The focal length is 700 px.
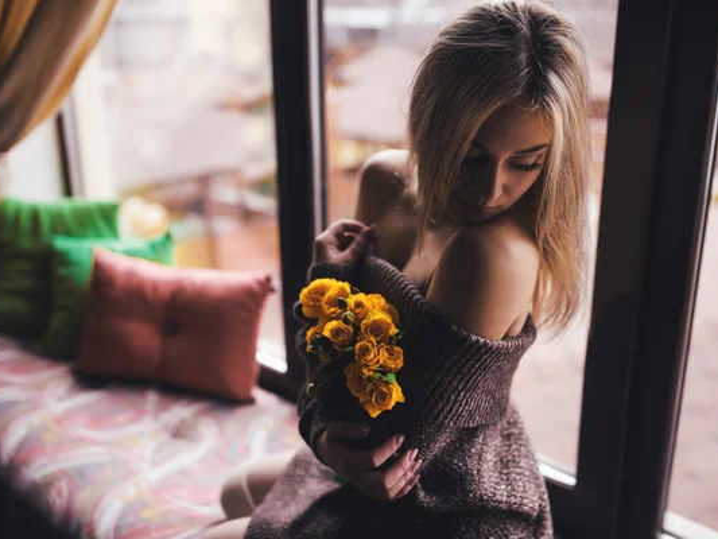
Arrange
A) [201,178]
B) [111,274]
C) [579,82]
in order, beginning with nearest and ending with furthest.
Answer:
1. [579,82]
2. [111,274]
3. [201,178]

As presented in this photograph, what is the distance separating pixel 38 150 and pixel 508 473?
7.22ft

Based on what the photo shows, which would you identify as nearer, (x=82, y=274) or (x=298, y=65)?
(x=298, y=65)

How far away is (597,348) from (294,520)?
0.63m

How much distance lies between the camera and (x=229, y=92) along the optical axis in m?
2.23

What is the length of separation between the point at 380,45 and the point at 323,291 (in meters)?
0.91

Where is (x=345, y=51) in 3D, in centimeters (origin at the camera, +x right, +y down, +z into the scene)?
(-3, -54, 173)

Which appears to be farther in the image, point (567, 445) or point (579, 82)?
point (567, 445)

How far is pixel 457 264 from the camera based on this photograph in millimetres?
962

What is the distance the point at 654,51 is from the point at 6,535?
1763 millimetres

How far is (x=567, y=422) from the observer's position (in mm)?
1709

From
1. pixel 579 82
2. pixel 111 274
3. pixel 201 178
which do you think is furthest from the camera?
pixel 201 178

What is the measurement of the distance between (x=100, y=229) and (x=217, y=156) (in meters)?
0.46

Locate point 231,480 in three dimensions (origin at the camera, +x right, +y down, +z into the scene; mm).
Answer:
(-264, 435, 1436)

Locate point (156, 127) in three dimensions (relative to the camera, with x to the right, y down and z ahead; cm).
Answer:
(-74, -52, 254)

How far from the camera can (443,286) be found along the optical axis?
0.98 metres

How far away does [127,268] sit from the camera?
197cm

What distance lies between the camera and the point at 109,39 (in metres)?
2.58

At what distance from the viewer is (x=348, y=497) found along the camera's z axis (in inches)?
47.0

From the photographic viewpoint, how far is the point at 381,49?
1.71 metres

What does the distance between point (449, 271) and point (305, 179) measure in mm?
845

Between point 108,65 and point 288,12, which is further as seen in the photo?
point 108,65

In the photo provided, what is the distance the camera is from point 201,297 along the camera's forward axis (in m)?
1.89
